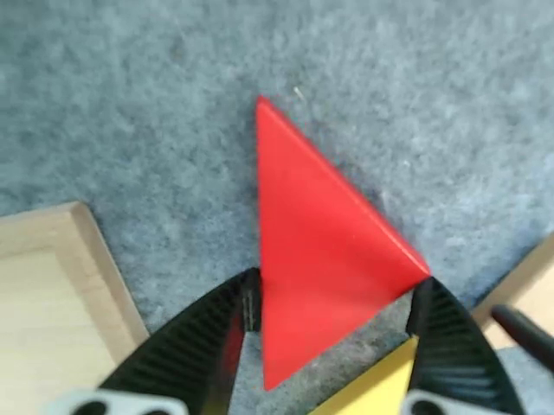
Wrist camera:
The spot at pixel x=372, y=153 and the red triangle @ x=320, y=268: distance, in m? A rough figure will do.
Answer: About 0.04 m.
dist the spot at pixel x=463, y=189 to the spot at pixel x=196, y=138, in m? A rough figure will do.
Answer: Straight line: 0.08 m.
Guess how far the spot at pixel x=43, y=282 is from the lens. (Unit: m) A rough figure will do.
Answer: I'd estimate 0.12 m.
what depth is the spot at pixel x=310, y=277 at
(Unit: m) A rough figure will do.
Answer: Around 0.11 m.
